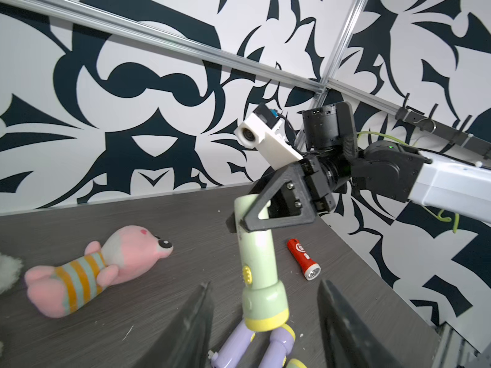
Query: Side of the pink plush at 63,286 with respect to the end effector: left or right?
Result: left
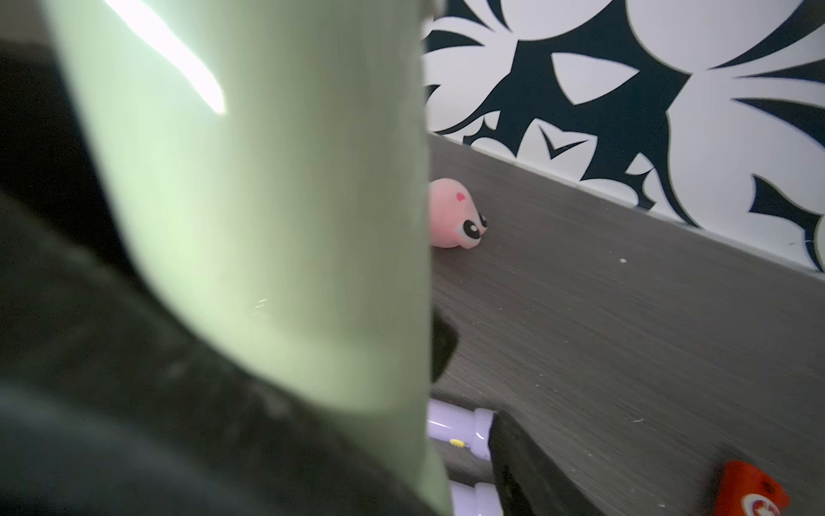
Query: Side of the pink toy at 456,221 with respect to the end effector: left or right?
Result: right
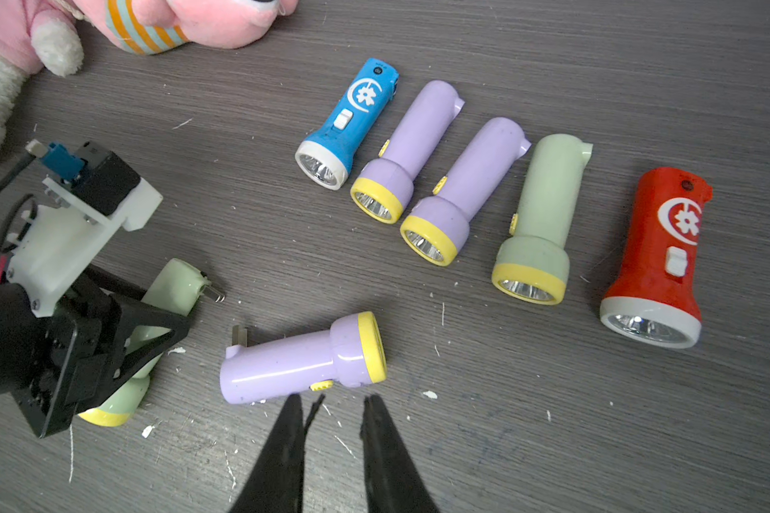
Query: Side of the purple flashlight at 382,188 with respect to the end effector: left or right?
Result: right
